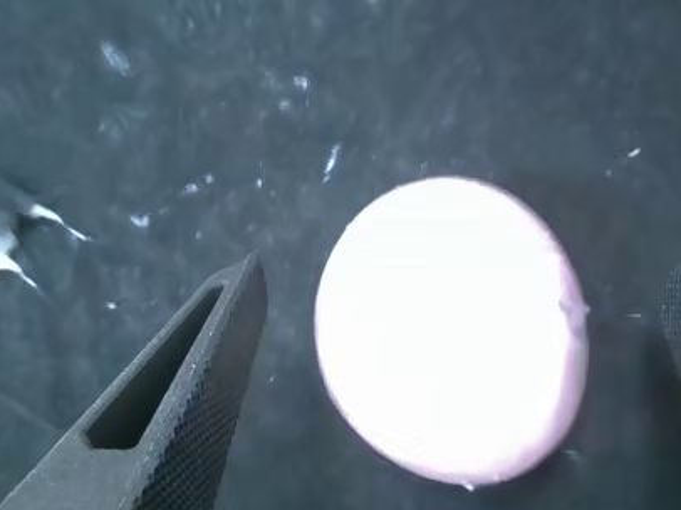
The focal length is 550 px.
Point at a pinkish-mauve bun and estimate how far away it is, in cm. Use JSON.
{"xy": [450, 311], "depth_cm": 11.1}
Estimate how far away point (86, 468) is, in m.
0.074
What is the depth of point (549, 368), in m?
0.108
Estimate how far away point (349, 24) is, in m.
0.151
